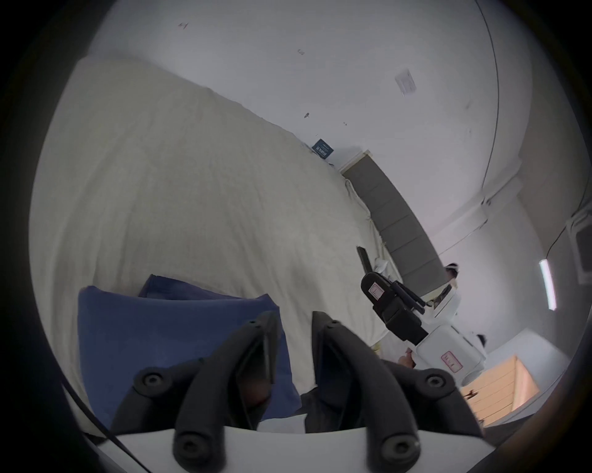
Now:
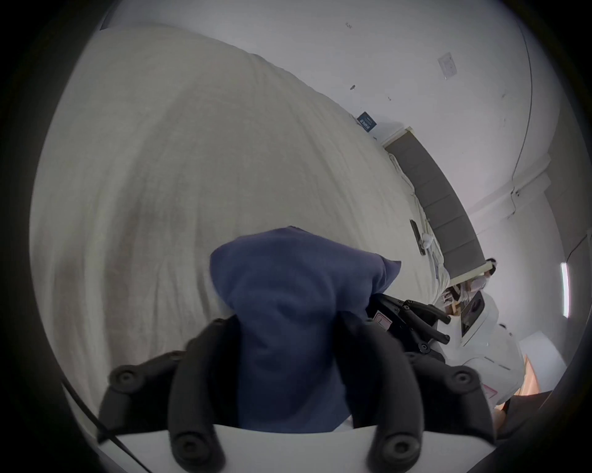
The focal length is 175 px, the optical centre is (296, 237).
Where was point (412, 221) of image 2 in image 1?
[359, 248]
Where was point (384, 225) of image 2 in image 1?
[302, 259]
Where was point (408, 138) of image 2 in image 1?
[365, 161]
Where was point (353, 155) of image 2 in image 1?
[280, 189]
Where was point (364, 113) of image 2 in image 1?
[320, 140]
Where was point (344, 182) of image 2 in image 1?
[249, 221]
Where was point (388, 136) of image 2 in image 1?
[345, 161]
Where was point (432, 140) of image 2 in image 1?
[393, 162]
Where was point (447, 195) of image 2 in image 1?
[404, 216]
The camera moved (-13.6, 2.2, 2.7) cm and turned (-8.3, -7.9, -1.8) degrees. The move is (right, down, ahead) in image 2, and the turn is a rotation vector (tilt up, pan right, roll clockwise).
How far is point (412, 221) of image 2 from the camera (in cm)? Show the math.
Same point in image 1: (359, 248)
Lens distortion: too large to triangulate
Estimated depth ≈ 65.4 cm
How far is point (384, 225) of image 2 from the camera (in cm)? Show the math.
Same point in image 1: (302, 259)
Lens distortion: too large to triangulate
Estimated depth ≈ 37.6 cm
